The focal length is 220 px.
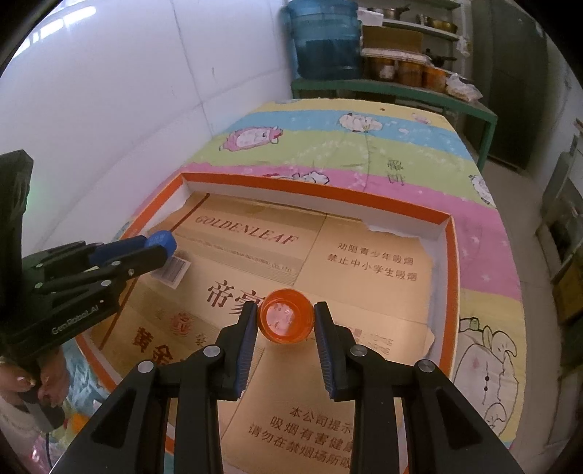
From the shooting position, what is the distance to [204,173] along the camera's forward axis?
0.237 m

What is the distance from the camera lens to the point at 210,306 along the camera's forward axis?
0.162m

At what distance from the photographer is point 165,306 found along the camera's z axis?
167 mm

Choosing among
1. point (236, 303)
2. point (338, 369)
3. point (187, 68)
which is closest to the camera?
point (338, 369)

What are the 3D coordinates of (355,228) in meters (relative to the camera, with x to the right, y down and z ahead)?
(0.059, -0.018, 0.191)

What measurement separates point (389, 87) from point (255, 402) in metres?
0.883

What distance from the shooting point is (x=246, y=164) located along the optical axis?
0.297m

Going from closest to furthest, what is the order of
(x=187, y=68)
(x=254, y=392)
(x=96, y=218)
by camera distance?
(x=254, y=392) < (x=96, y=218) < (x=187, y=68)

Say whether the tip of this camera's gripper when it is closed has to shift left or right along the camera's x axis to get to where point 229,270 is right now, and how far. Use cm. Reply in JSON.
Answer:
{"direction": "left", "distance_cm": 4.8}

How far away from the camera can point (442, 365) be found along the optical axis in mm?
93

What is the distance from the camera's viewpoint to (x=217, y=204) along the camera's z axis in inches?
9.59

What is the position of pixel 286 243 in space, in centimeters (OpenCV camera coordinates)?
(-0.1, -0.5, 19.2)

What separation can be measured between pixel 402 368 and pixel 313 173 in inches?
9.25

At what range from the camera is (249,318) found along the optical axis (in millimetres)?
97

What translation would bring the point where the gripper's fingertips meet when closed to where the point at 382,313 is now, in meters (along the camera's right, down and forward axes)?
(0.064, 0.007, 0.011)

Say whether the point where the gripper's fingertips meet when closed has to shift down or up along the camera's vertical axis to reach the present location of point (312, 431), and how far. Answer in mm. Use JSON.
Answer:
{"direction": "down", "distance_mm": 72}

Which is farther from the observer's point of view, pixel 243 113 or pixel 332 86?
pixel 332 86

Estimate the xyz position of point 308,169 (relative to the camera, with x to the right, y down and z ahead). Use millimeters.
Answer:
(26, -99, 266)

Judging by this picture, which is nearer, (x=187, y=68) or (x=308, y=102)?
(x=187, y=68)

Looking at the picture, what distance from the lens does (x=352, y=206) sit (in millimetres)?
189

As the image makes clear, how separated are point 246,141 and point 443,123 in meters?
0.436

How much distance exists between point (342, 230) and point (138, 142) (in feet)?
1.077

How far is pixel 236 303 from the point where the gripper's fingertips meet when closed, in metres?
0.049

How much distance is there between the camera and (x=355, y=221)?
197mm

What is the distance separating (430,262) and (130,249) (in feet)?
0.817

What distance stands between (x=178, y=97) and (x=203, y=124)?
0.087 meters

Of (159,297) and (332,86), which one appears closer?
(159,297)
